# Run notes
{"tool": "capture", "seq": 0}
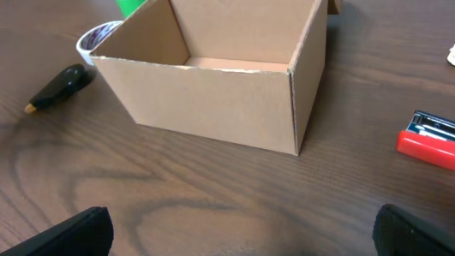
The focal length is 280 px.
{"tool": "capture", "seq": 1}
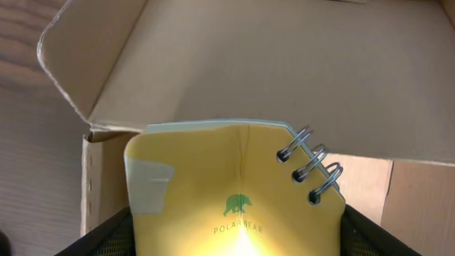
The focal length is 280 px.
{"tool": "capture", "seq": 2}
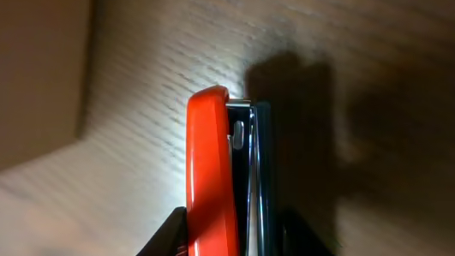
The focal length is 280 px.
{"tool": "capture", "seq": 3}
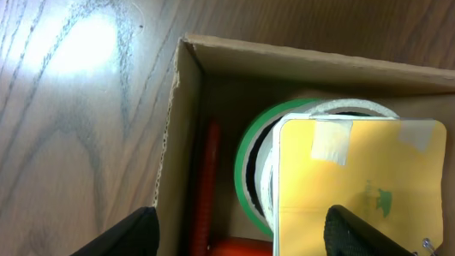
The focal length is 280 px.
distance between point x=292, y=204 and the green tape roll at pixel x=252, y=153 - 0.043 metres
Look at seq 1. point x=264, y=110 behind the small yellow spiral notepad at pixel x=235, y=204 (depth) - 0.029 metres
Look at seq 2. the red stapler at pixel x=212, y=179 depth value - 0.073 metres
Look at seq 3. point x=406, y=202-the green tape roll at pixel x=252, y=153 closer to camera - point x=406, y=202
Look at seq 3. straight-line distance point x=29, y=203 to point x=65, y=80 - 0.096 metres
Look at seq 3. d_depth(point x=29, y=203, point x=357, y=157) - 0.097 metres
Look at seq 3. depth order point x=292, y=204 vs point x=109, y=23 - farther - point x=109, y=23
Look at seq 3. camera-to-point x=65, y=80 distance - 0.206 metres
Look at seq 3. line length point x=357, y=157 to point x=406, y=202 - 0.032 metres
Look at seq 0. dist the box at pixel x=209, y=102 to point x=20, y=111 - 0.323 metres
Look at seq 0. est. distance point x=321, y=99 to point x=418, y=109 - 0.091 metres
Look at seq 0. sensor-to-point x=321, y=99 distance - 0.290 metres
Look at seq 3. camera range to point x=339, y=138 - 0.116 metres
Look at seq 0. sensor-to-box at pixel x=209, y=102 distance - 0.234 metres
